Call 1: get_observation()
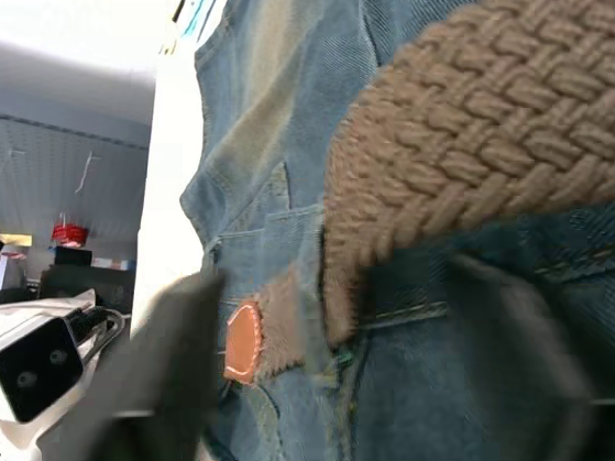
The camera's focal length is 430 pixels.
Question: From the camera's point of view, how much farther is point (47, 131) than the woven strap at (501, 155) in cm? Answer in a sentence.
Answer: The depth of point (47, 131) exceeds that of the woven strap at (501, 155) by 77.4cm.

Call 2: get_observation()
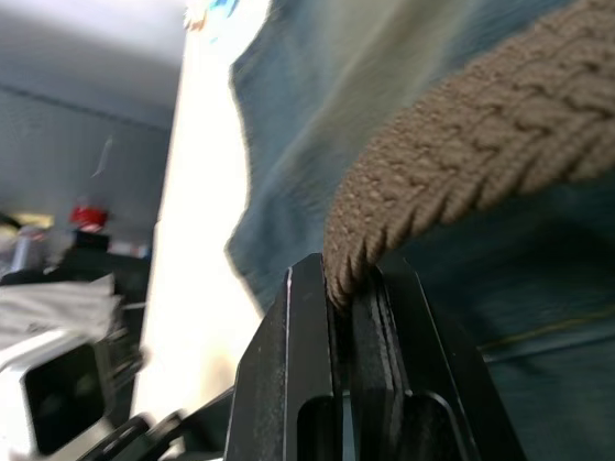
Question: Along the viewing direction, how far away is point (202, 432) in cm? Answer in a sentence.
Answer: Relative to the camera, point (202, 432) sits at a depth of 19.6cm.

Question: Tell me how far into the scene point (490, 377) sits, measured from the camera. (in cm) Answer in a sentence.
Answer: Along the camera's viewing axis, point (490, 377) is 6.2cm out.

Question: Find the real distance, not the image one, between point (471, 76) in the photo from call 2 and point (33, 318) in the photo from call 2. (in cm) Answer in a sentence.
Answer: Measured in 3D, the distance from point (471, 76) in the photo from call 2 to point (33, 318) in the photo from call 2 is 120.5cm.

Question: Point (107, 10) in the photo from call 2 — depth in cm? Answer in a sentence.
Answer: Measured from the camera, point (107, 10) in the photo from call 2 is 78.9cm away.

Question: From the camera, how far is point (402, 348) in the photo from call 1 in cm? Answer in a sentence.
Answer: Looking through the camera, point (402, 348) in the photo from call 1 is about 11.0cm away.

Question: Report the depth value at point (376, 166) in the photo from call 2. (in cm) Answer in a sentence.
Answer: The camera sees point (376, 166) in the photo from call 2 at a depth of 7.0cm.

